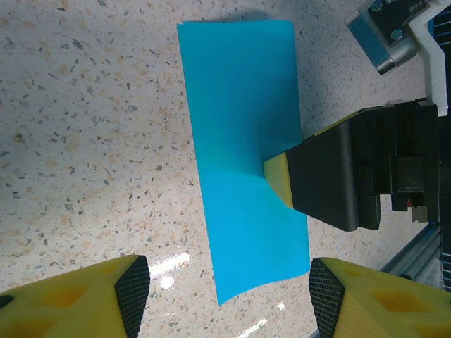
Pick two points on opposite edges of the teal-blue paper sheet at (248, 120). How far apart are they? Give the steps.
Actual size ~ 19.6 cm
Edge pixels: (234, 23), (271, 281)
Apparent size = sqrt((271 - 234)**2 + (281 - 23)**2) = 261 px
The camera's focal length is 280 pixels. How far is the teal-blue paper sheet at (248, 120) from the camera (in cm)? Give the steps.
Depth = focal length * actual size / apparent size = 280 * 19.6 / 261 = 21.0 cm
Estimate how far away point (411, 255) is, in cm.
46.7
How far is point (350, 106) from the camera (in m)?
0.309
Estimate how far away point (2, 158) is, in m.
0.115
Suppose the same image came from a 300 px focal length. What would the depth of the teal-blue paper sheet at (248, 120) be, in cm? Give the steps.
Depth = focal length * actual size / apparent size = 300 * 19.6 / 261 = 22.5 cm
